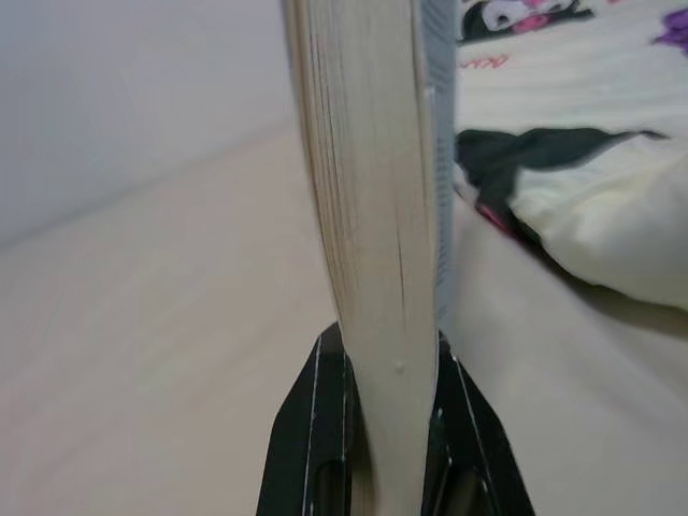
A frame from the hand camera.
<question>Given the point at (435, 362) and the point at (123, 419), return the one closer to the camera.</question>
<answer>point at (435, 362)</answer>
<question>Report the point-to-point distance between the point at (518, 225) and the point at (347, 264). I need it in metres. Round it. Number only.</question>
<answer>0.28</answer>
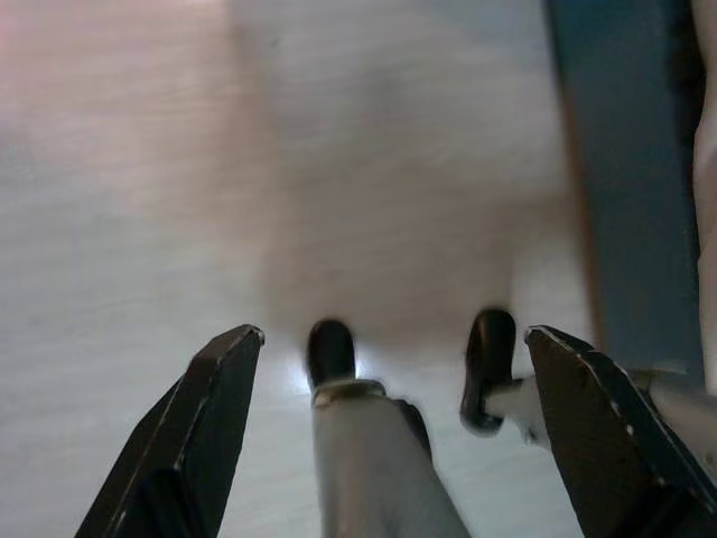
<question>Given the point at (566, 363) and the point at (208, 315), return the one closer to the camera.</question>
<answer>point at (566, 363)</answer>
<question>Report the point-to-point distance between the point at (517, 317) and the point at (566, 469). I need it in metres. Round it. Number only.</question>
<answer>0.60</answer>
